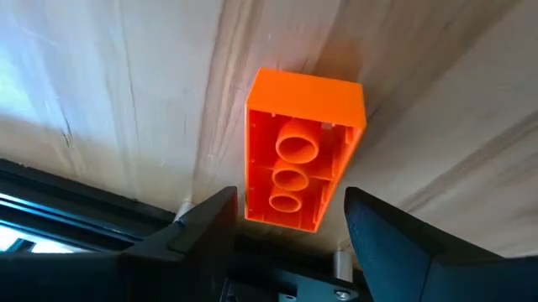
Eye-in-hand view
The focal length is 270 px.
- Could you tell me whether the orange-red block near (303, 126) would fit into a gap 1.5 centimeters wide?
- no
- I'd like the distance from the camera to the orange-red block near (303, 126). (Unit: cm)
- roughly 8.0 centimeters
